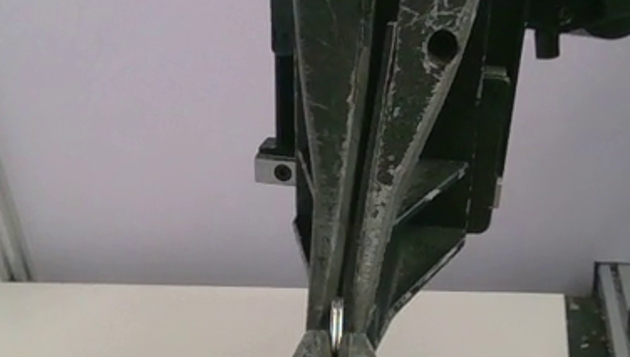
Along the camera's viewing axis, the spot at pixel <433, 260> is 205 mm out.
The camera is separated from the spot at pixel <416, 42> by 179 mm.
The photo places the spot at pixel <406, 32> at a depth of 180 mm.
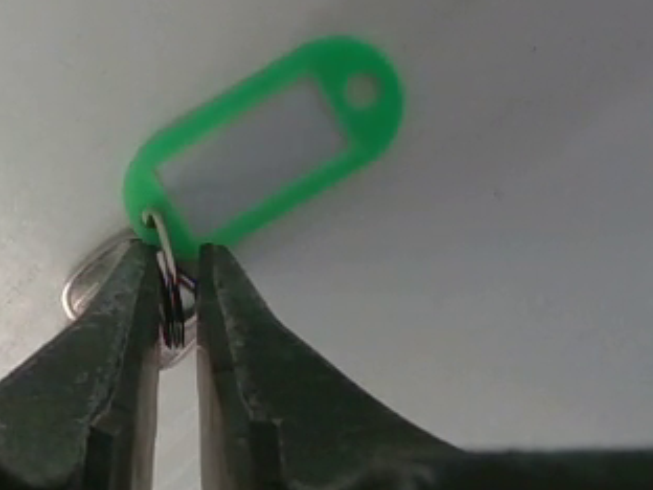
Along the camera's viewing axis, the spot at pixel <130, 235> is 151 mm out.
The camera is separated from the spot at pixel <363, 254> by 159 mm.
The photo places the spot at pixel <283, 78> at a depth of 144 mm.
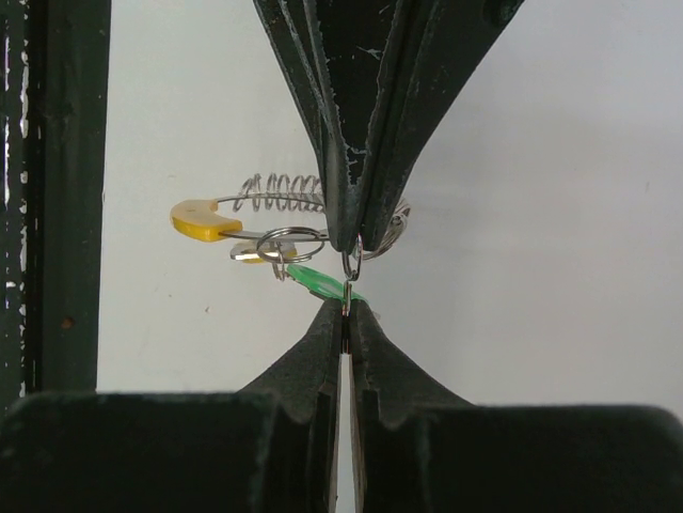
Along the camera's viewing axis, the spot at pixel <137, 198> is 300 mm out.
The camera is separated from the spot at pixel <99, 44> by 282 mm.
The photo places the spot at pixel <14, 47> at a depth of 261 mm.
